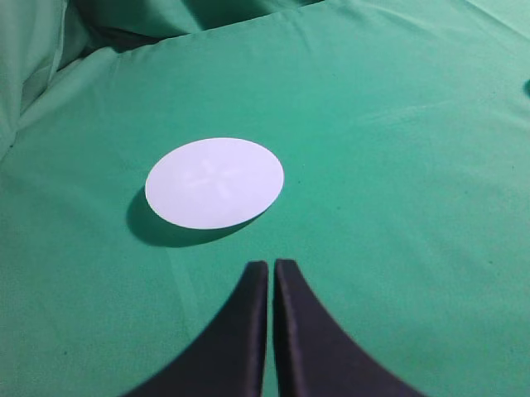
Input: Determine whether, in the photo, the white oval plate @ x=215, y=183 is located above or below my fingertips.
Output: above
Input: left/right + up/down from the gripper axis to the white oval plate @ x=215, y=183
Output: left by 5 cm; down by 5 cm
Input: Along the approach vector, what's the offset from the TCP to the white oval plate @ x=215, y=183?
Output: 22 cm
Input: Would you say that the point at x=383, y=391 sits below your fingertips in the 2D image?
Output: yes
